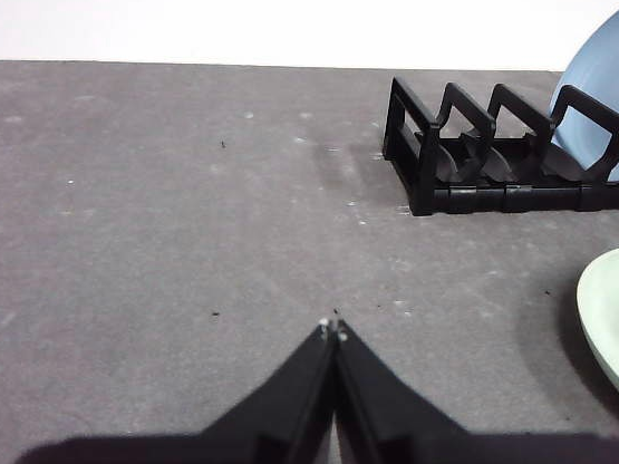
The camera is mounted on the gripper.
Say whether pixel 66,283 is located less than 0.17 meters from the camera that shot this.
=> no
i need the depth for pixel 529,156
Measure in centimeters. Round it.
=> 48 centimeters
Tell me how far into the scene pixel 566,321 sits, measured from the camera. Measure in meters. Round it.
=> 0.31 meters
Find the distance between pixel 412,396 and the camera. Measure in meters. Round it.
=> 0.09 meters
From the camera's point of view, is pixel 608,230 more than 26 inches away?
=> no
